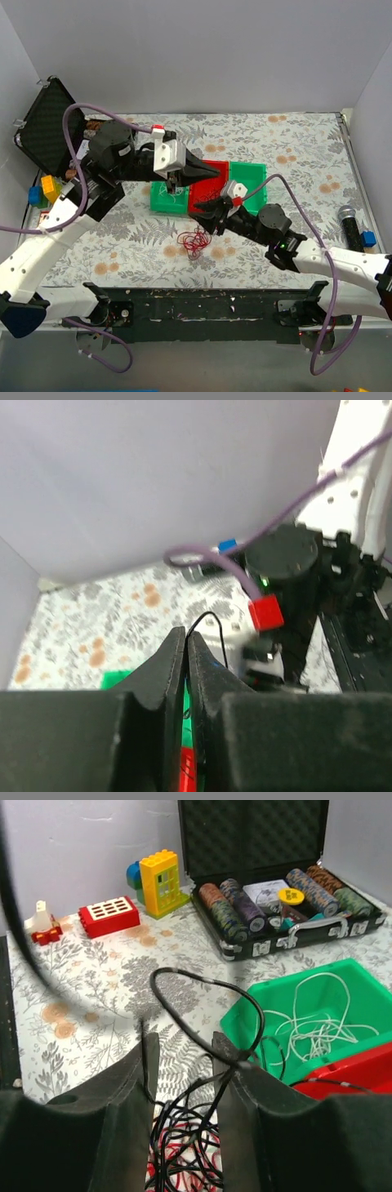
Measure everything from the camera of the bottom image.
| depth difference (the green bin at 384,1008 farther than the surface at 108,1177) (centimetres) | 29.8 |
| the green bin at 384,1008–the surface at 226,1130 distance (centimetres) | 33.8 |
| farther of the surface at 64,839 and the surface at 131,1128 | surface at 64,839 |
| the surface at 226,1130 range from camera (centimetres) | 9.2 |
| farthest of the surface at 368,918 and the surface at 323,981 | surface at 368,918 |
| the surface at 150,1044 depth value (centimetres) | 12.7 |
